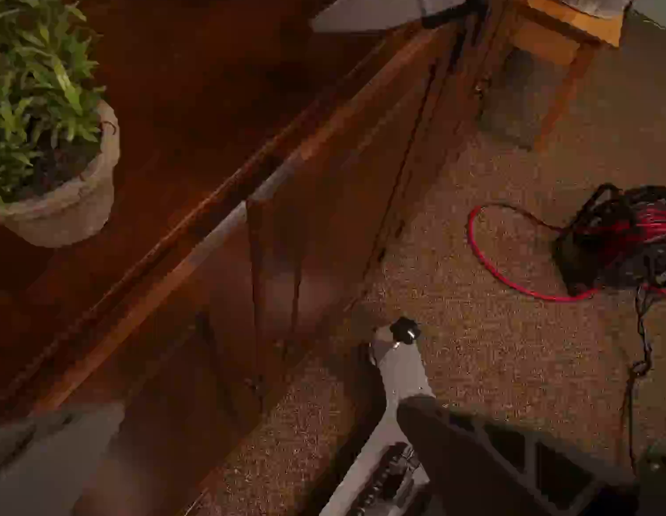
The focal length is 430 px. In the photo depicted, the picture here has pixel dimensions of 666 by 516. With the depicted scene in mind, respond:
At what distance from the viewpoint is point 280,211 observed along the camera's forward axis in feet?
1.128

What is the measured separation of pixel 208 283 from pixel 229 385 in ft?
0.747

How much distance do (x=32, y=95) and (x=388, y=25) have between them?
18.5 cm

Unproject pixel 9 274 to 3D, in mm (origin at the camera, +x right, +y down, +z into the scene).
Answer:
(-199, 8, 229)

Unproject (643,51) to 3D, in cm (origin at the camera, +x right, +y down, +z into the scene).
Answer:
(166.7, -109.8, 217.3)

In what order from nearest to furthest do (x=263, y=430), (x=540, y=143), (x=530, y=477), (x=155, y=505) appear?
(x=530, y=477) < (x=155, y=505) < (x=263, y=430) < (x=540, y=143)

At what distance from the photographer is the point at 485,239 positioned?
128.0 centimetres

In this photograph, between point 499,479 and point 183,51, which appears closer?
point 499,479

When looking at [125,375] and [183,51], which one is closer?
[125,375]

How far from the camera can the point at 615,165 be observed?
5.137 ft

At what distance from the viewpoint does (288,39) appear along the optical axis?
0.393m

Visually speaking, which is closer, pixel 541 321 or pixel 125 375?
pixel 125 375

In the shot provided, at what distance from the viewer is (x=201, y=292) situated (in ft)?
0.960

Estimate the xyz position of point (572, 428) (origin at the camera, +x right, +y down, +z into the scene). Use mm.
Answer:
(580, 397, 1008)

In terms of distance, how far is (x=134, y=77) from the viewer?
0.345 m

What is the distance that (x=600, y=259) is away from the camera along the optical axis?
1.159 meters

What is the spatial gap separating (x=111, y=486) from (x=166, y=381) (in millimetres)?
126

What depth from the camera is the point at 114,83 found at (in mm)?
337

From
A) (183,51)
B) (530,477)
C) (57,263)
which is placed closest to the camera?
(530,477)

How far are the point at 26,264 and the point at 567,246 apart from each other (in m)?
1.325

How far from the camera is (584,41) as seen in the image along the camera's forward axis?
1.199 metres

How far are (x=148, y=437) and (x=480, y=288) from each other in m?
1.011

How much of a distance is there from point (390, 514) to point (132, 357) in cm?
67.5
